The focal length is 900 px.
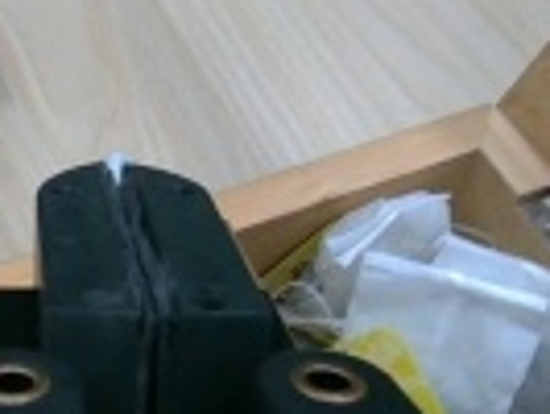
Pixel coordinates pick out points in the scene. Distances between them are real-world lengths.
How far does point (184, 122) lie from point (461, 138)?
0.119 metres

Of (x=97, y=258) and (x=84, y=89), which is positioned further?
(x=84, y=89)

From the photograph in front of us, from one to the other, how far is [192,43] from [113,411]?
285 millimetres

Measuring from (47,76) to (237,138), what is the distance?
7.6cm

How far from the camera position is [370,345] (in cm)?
21.2

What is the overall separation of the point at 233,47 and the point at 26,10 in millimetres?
85

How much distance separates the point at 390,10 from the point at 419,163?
15.5 centimetres

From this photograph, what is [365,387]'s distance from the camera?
7.6cm

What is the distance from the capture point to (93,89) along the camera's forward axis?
1.092ft

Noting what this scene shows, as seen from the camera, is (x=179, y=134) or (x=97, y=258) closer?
(x=97, y=258)

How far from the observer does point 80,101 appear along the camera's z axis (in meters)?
0.329

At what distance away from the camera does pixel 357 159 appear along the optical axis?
0.233 metres

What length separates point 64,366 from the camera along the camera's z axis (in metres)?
0.072

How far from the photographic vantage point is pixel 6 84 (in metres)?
0.330

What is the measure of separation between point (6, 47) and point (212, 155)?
0.095 m

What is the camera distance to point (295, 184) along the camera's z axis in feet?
0.741

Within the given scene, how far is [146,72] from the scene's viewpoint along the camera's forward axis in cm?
34.1

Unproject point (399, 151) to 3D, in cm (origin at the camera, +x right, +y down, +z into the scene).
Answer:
(2.9, -1.4, 23.6)

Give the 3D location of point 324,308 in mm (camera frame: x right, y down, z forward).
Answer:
(10, 23, 219)

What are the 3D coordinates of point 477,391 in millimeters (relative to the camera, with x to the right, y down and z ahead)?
(42, 40, 215)
